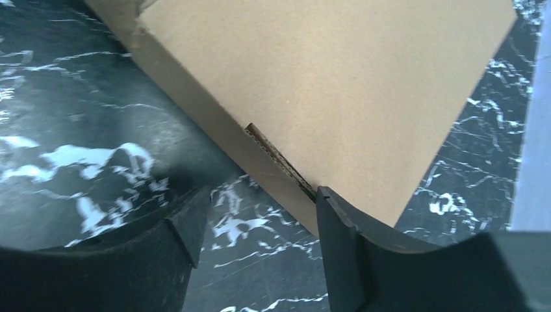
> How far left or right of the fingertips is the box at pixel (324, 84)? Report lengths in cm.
3.4 right
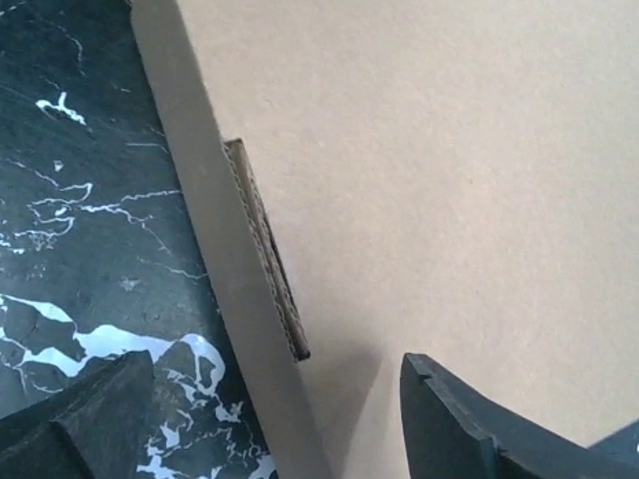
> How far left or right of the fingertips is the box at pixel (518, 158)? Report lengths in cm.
7.4 right
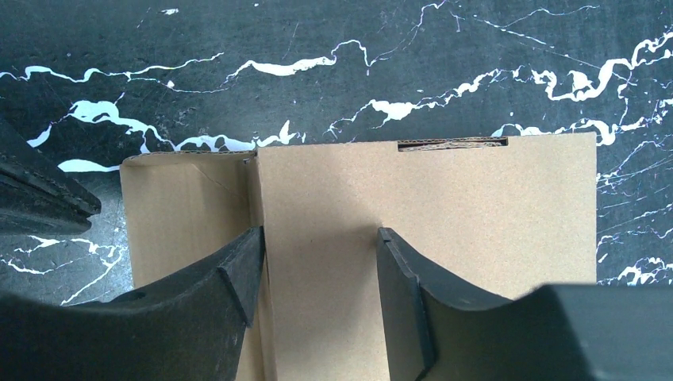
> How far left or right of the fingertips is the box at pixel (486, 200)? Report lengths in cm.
7.8 right
